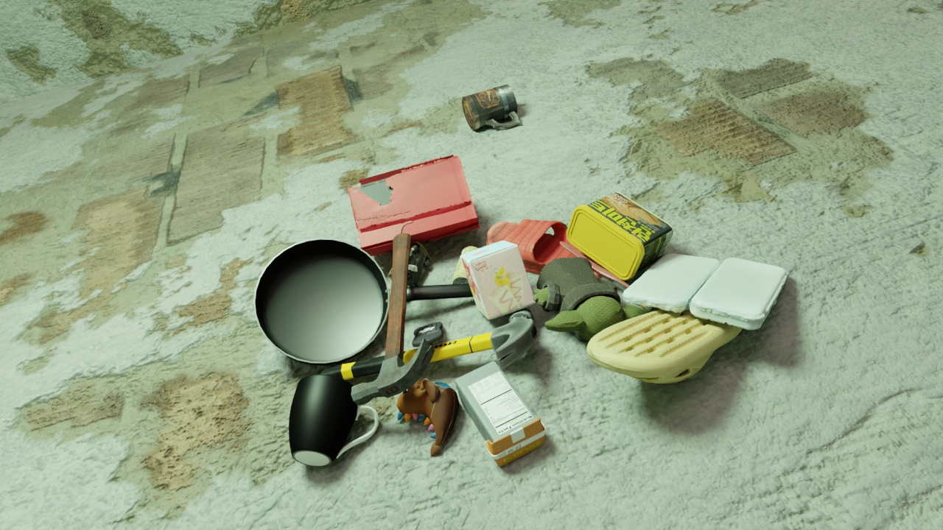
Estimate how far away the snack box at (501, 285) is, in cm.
102.4
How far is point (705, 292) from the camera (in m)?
0.935
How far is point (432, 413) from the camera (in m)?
0.865
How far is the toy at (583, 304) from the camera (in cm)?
98.0
